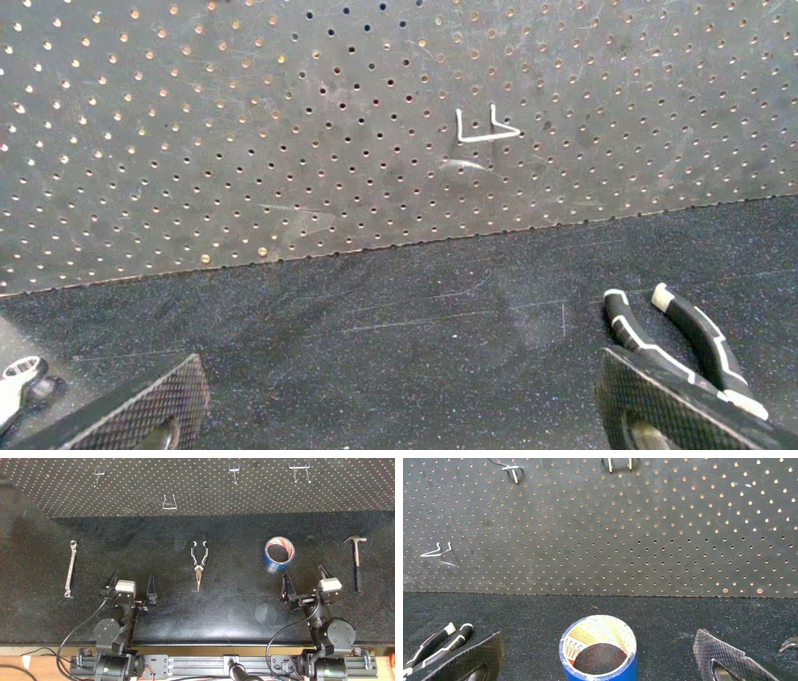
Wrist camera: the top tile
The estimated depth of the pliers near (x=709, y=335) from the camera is 244 mm.
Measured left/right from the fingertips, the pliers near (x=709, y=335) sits 186 mm to the right.
